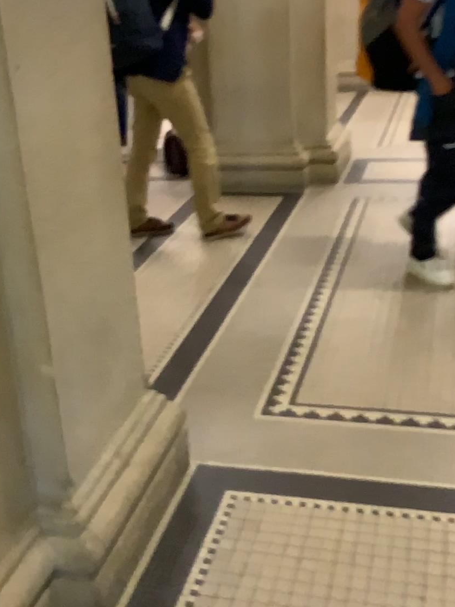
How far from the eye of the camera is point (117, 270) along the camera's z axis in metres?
2.29

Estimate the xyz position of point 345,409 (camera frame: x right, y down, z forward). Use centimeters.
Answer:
(40, 36, 296)

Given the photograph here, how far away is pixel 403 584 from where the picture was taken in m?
2.14

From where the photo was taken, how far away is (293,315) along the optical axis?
3724mm

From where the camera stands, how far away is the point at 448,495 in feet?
8.15

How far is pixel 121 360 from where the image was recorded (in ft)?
7.70

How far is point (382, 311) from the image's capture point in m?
3.71

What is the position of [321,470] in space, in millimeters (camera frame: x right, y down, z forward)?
(281, 498, 2630)

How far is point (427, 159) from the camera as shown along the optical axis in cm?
385

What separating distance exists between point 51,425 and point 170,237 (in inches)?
112

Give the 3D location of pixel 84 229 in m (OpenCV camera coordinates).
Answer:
(-0.34, -0.18, 2.08)

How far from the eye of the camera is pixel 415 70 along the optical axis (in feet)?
11.9

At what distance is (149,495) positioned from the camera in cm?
237
